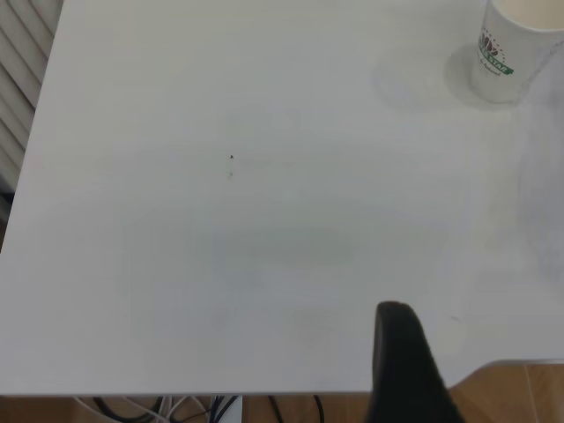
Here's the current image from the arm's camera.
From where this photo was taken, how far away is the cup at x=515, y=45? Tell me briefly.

Close to 48.7cm.

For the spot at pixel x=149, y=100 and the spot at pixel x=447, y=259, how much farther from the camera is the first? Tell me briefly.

Roughly 9.7cm.

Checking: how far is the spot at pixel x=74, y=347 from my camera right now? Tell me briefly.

It's about 47.6cm away.

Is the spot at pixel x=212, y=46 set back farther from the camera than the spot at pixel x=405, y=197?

yes

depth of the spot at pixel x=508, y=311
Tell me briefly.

Maybe 47.0cm.

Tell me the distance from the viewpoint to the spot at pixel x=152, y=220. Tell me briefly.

I'd estimate 52.6cm.

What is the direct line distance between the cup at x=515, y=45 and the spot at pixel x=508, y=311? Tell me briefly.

My estimate is 23.6cm.

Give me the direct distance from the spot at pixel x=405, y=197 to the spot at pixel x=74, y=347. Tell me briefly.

It comes to 33.2cm.

